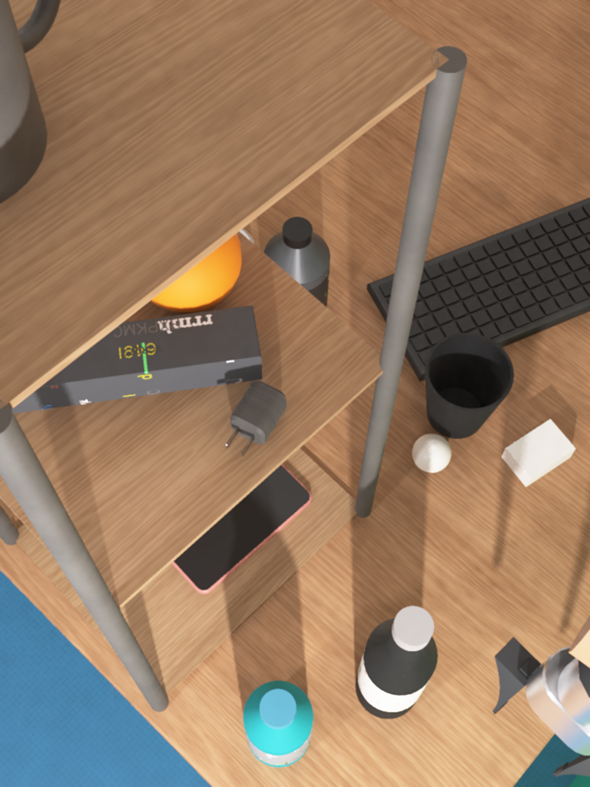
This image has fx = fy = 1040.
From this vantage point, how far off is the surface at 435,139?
542 mm
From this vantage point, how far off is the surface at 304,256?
1045 mm
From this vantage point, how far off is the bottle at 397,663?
822 mm
